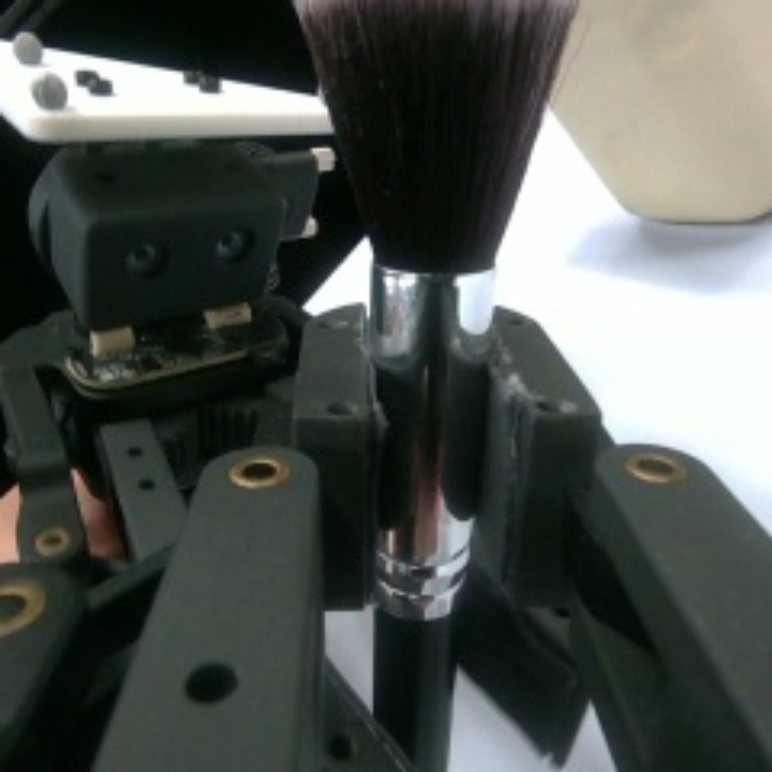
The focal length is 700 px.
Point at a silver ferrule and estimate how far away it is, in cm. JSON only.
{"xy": [429, 307], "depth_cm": 9.0}
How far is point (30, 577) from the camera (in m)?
0.064
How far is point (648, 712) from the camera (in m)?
0.066
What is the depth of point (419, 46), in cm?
7.4
